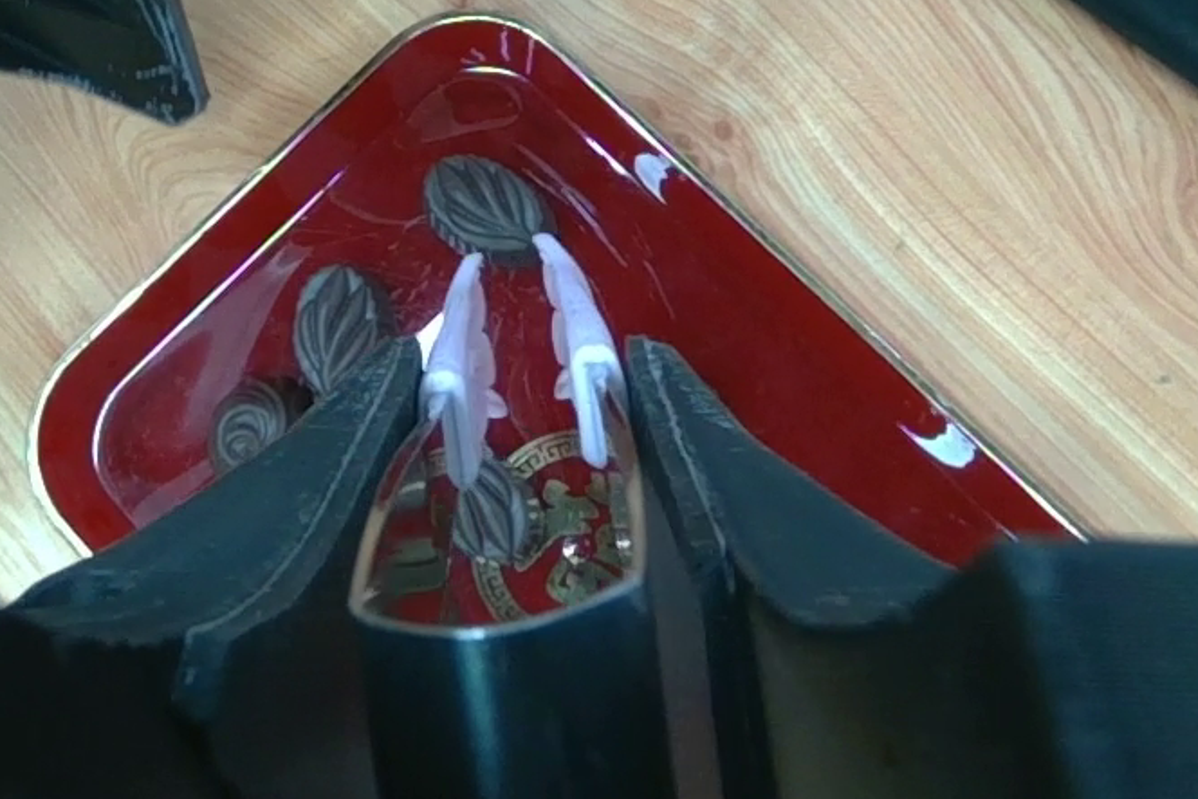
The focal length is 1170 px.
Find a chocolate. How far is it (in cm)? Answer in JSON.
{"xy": [488, 211], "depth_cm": 29.7}
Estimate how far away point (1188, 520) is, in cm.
27.4
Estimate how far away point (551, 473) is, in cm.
28.0
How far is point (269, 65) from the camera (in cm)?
31.6
